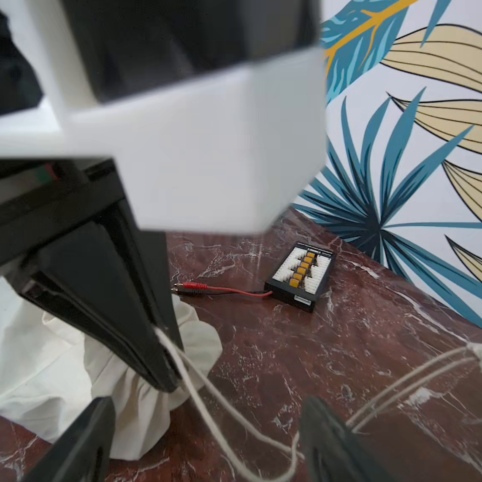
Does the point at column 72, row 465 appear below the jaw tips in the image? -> yes
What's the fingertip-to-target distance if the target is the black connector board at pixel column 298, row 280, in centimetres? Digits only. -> 31.5
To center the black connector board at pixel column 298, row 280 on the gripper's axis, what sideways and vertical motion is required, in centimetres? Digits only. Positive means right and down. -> [12.2, 11.9]
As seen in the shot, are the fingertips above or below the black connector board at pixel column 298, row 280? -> below
